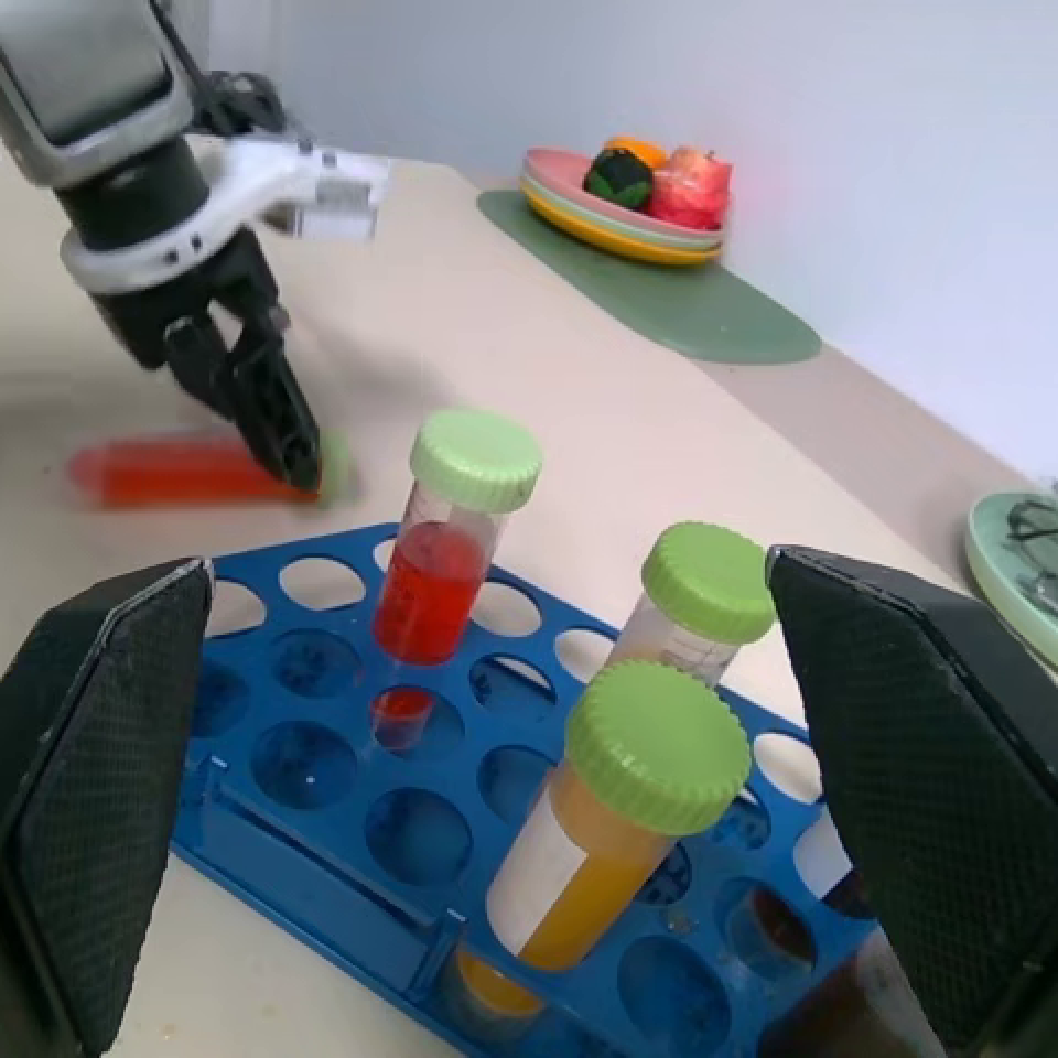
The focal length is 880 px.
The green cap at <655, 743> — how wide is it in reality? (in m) 0.033 metres
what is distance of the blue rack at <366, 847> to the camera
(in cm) 21.4 centimetres
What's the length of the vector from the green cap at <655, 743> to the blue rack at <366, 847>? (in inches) 3.3 inches
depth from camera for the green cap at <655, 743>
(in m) 0.166 metres
